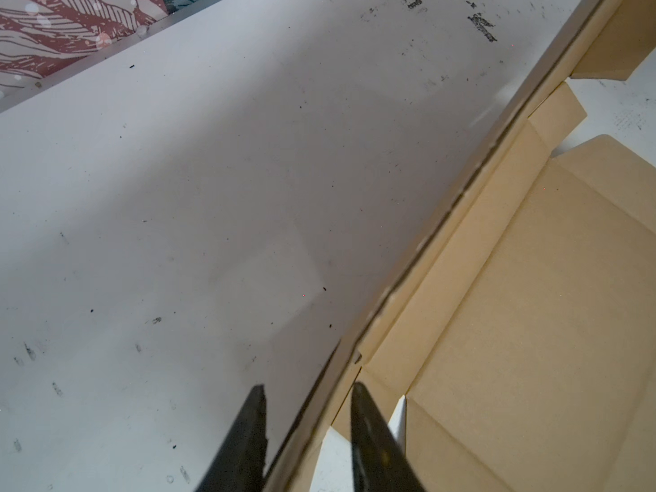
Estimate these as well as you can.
How far is the box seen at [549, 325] from the end effector fingertips?
280 millimeters
